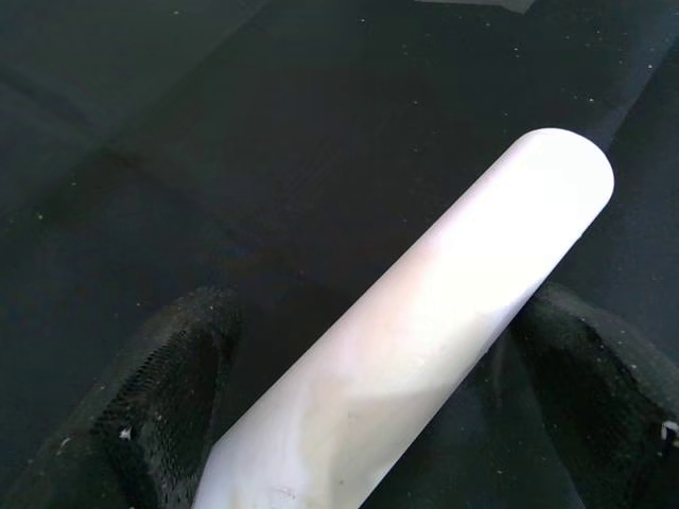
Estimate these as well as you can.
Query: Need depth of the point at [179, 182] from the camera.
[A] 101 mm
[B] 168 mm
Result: [B]
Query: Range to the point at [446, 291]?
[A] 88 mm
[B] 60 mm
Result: [A]
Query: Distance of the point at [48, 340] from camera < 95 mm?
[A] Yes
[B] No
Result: [B]
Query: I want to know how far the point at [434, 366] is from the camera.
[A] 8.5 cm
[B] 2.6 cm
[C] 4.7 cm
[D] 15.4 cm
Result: [A]
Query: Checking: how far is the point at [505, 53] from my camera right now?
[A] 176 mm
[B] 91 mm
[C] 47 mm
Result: [A]
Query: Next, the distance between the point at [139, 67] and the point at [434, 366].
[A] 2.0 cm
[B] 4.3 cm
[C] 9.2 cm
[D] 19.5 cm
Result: [D]
